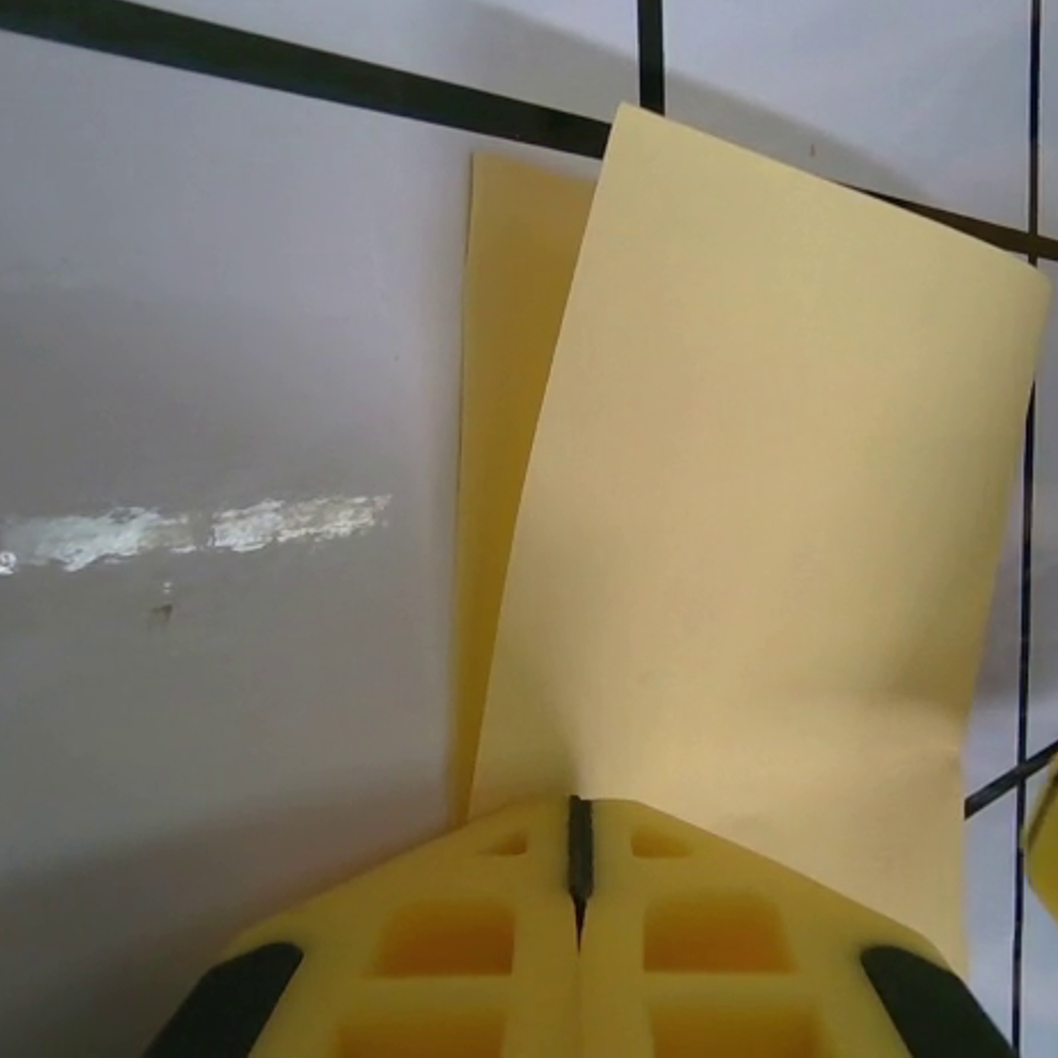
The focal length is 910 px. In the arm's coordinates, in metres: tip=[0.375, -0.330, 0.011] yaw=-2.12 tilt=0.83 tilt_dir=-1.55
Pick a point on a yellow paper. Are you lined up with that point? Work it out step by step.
Yellow paper: pixel (782, 428)
Going straight down, the gripper lands at: (559, 834)
Gap right in the picture ≈ 0.032 m
Gap up in the picture ≈ 0.044 m
Picture right, in the arm's axes = (cos(yaw), sin(yaw)) = (cos(-2.12), sin(-2.12)) = (-0.522, -0.853)
Picture up, in the arm's axes = (-sin(yaw), cos(yaw)) = (0.853, -0.522)
Move = gap right · picture right + gap up · picture up = 0.032 · (-0.522, -0.853) + 0.044 · (0.853, -0.522) = (0.021, -0.050) m
Target = tip + move = (0.375, -0.330) + (0.021, -0.050) = (0.396, -0.380) m
Distance to move = √(0.021² + (-0.050)²) = 0.054 m
Lined up (within 0.02 m)? 0.054 ≥ 0.02, so no
